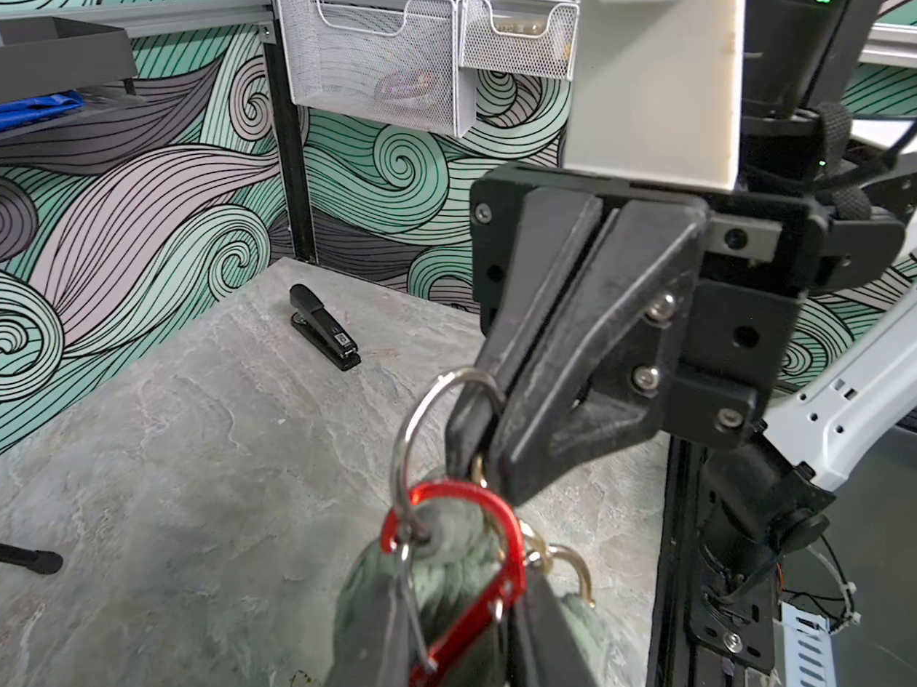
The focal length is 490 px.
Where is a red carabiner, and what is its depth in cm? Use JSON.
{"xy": [503, 590], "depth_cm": 8.1}
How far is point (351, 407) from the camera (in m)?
0.636
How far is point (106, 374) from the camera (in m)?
0.676
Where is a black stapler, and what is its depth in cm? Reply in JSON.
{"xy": [319, 326], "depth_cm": 70.1}
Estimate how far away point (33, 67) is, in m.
0.388
